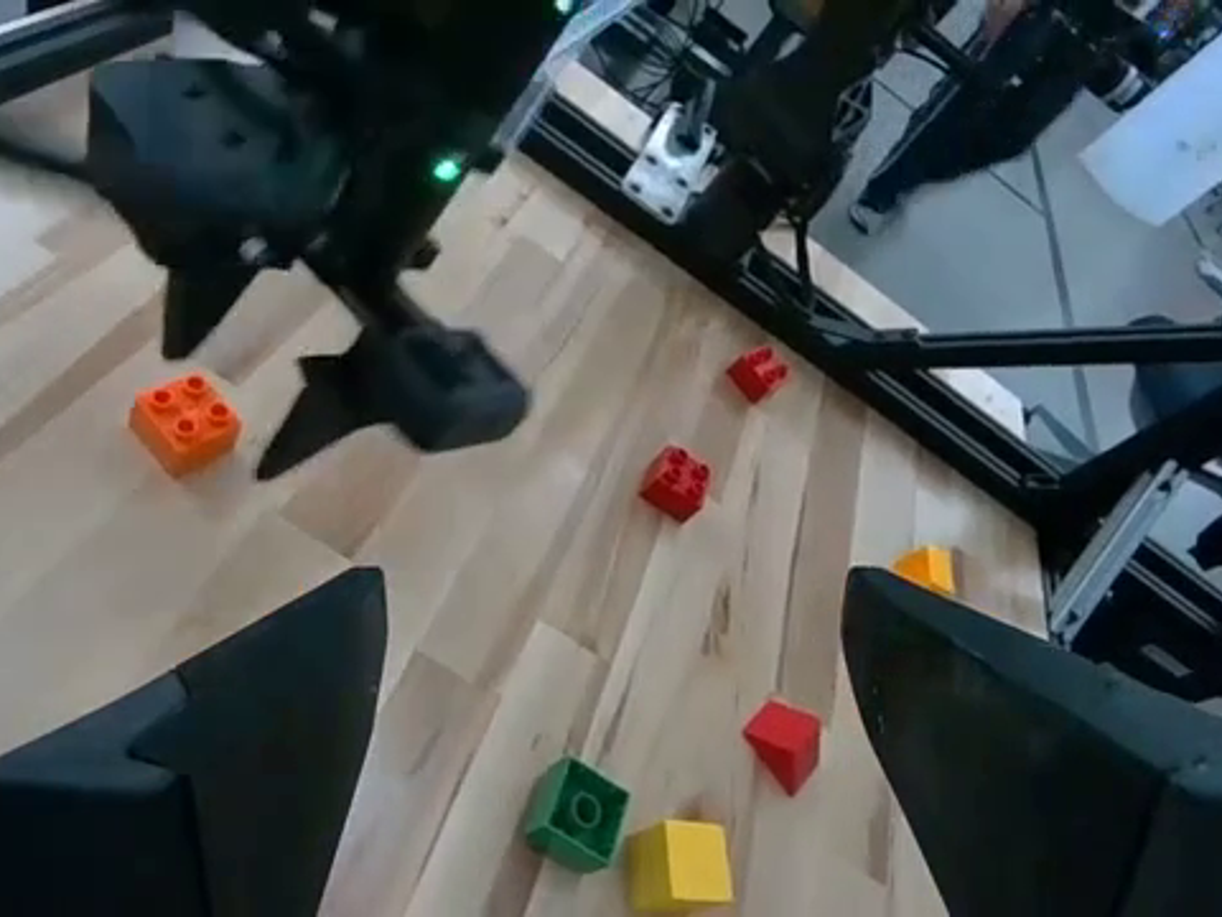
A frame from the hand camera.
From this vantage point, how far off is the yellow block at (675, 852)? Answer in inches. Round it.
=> 13 in
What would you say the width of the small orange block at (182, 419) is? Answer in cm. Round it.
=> 4 cm
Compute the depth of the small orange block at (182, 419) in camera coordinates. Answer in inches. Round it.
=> 14 in
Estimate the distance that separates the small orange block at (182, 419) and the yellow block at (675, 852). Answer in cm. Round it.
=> 27 cm
